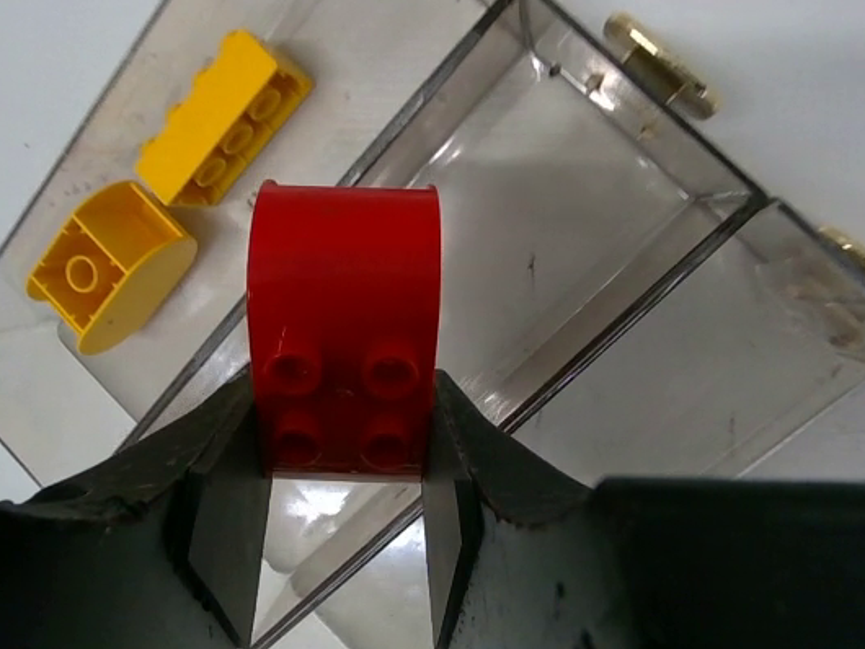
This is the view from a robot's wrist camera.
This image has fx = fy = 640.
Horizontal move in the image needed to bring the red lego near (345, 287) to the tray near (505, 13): right.
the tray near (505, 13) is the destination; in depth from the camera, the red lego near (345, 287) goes farther
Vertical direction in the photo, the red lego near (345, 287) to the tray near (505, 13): up.
